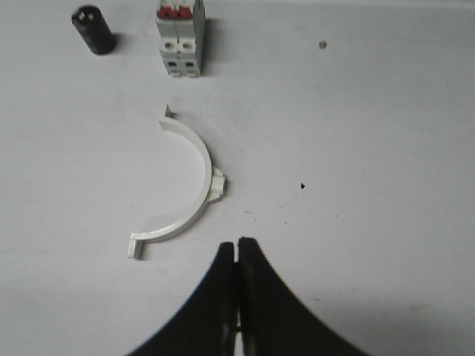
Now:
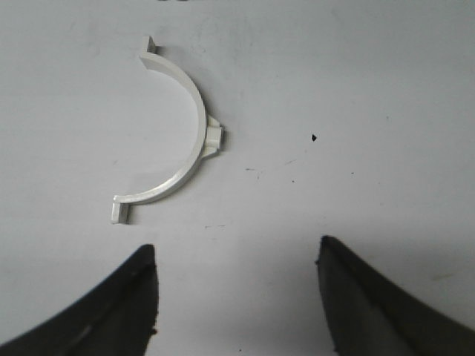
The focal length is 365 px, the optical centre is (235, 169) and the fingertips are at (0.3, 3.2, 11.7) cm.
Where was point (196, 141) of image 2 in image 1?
[203, 188]
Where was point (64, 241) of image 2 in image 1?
[84, 275]
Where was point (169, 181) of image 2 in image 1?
[179, 221]
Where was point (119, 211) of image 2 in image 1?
[134, 247]
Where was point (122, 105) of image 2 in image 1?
[140, 159]
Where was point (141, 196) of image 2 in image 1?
[154, 233]
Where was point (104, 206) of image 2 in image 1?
[121, 244]
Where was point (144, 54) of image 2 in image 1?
[162, 118]
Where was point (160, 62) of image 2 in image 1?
[175, 125]
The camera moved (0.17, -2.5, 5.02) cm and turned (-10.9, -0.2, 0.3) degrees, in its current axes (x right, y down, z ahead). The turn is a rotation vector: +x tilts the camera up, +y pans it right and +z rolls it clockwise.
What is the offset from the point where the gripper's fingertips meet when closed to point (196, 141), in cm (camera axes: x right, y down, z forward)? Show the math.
Match in image 1: (203, 188)
Lens distortion: small
Corrected for the turn = (203, 188) rotated by (10.9, 0.2, -0.3) degrees = (204, 118)
Parallax in y = 118 - 141 = -23 px
Pixels from centre = 118 - 169 = -51 px
Depth = (focal length · move down - pixels from centre · move ahead) / parallax = (365 · (-2.5) - (-51) · 5.02) / (-23) = (-912.5 - (-256.02)) / (-23) = -656.48 / (-23) = 28.5 cm
Right of the camera = (x - centre x) · depth / focal length = (196 - 235) · 28.5 / 365 = -3.0 cm
Down from the camera = (y - centre y) · depth / focal length = (141 - 169) · 28.5 / 365 = -2.2 cm
From the fingertips = (right, down, depth) - fingertips = (-3.0, -2.2, 28.5) - (0.3, 3.2, 11.7) = (-3.3, -5.4, 16.8) cm
Between the fingers? no
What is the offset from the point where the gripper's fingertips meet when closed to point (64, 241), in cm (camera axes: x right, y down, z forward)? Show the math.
Match in image 1: (84, 275)
Lens distortion: small
Corrected for the turn = (84, 275) rotated by (10.9, 0.2, -0.3) degrees = (91, 203)
Parallax in y = 203 - 241 = -38 px
Pixels from centre = 203 - 169 = 34 px
Depth = (focal length · move down - pixels from centre · move ahead) / parallax = (365 · (-2.5) - 34 · 5.02) / (-38) = (-912.5 - 170.68) / (-38) = -1083.18 / (-38) = 28.5 cm
Right of the camera = (x - centre x) · depth / focal length = (64 - 235) · 28.5 / 365 = -13.4 cm
Down from the camera = (y - centre y) · depth / focal length = (241 - 169) · 28.5 / 365 = 5.6 cm
From the fingertips = (right, down, depth) - fingertips = (-13.4, 5.6, 28.5) - (0.3, 3.2, 11.7) = (-13.7, 2.4, 16.8) cm
Between the fingers? no
